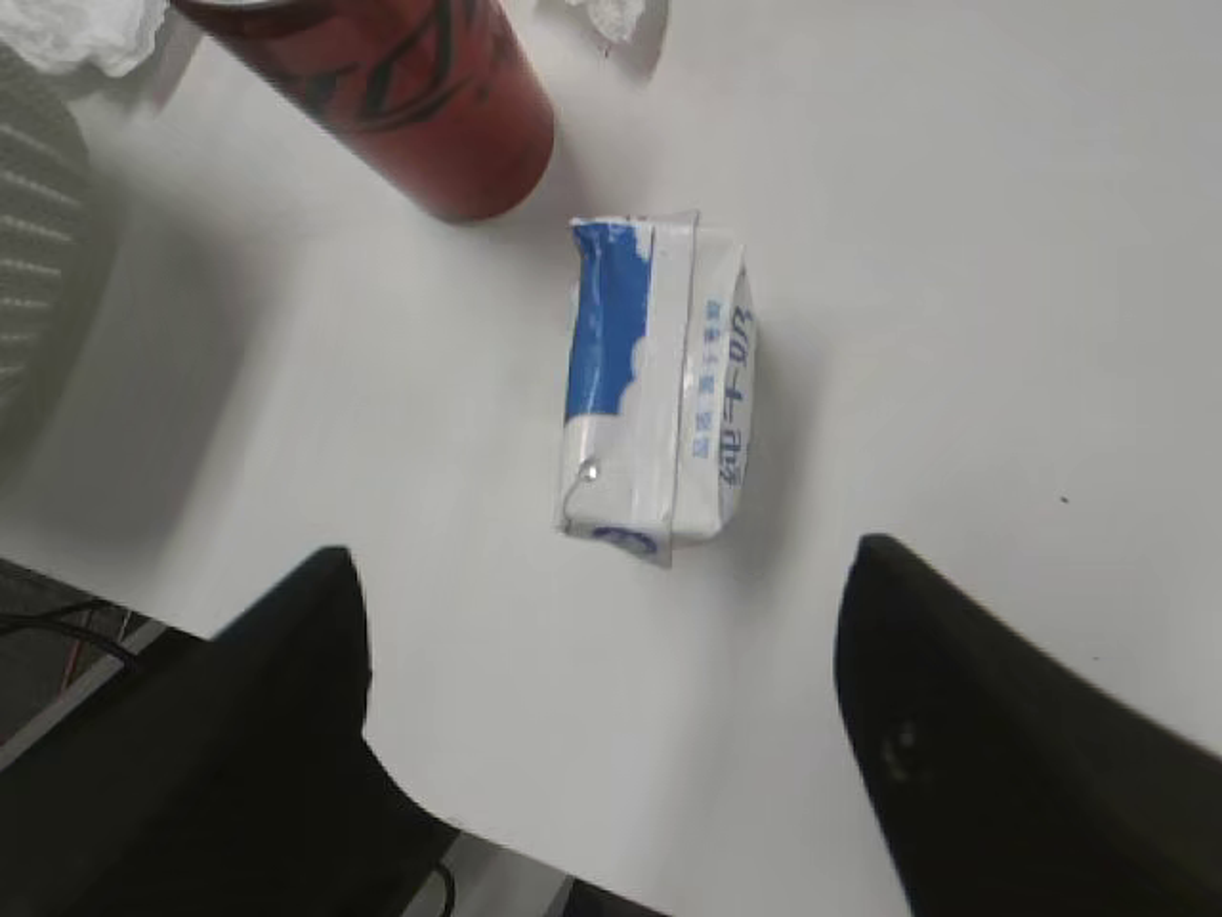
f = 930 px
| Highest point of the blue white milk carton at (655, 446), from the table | 10.1cm |
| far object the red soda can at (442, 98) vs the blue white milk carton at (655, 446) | The red soda can |
